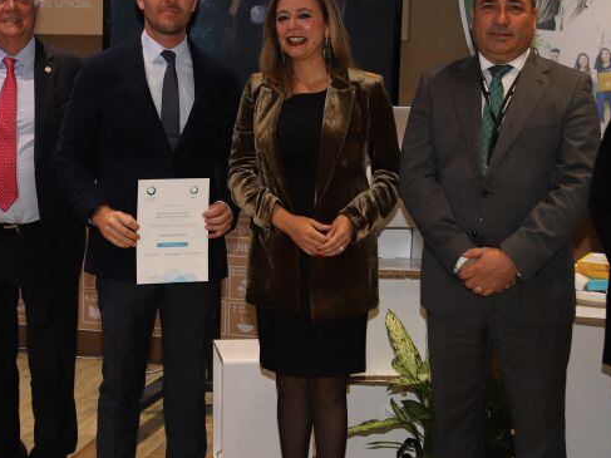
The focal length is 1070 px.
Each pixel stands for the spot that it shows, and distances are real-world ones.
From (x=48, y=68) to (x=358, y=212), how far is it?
3.80ft

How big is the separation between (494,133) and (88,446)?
222cm

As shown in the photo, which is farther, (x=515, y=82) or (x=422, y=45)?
(x=422, y=45)

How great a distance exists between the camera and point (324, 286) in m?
2.95

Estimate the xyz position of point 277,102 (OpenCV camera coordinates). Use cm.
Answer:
(-8, -35, 298)

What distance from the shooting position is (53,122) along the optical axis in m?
3.32

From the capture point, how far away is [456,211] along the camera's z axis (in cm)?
298

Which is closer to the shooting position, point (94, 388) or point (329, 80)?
point (329, 80)

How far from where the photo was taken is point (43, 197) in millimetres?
3314

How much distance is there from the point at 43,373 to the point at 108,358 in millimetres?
383

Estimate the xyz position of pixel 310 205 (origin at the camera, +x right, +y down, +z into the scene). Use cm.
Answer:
(1, -7, 296)

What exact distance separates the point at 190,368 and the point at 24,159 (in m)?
0.83

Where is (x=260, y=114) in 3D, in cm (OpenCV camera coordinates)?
(-13, -32, 300)

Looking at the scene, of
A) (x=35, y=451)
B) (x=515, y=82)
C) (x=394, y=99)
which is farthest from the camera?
(x=394, y=99)

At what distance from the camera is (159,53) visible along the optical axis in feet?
10.2

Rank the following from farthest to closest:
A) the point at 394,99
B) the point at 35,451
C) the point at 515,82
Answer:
the point at 394,99 → the point at 35,451 → the point at 515,82

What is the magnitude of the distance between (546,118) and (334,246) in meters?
0.67

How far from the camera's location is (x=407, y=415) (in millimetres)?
3609

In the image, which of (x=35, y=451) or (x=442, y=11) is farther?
(x=442, y=11)

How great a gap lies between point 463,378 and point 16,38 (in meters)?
1.71

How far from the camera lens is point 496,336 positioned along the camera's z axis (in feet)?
9.89

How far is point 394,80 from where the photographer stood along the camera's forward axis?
4.65 meters

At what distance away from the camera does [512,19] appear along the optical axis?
2.91 metres
